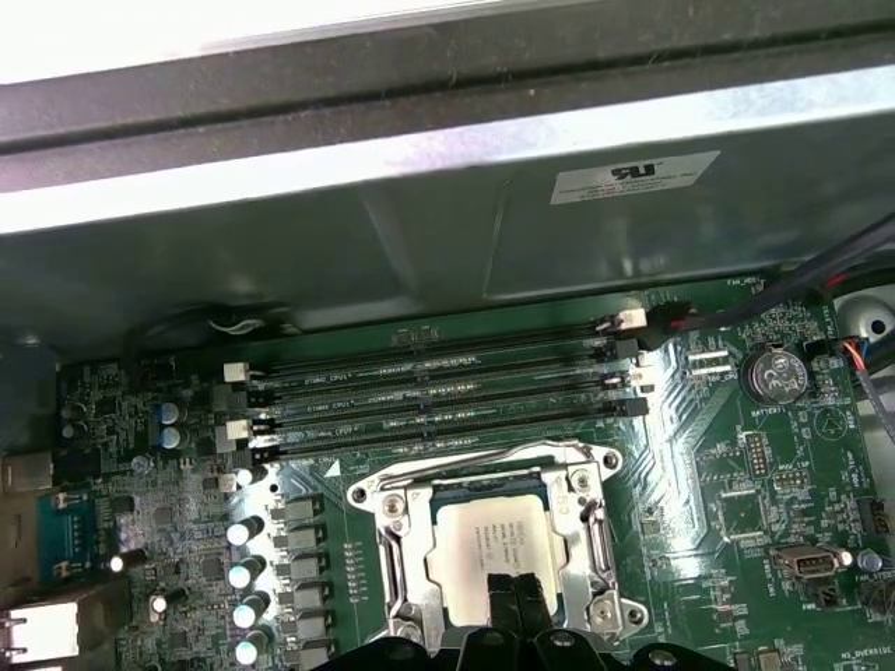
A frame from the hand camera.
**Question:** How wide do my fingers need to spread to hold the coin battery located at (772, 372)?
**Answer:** 2.3 centimeters.

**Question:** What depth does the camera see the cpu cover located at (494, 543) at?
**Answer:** 19.6 centimeters.

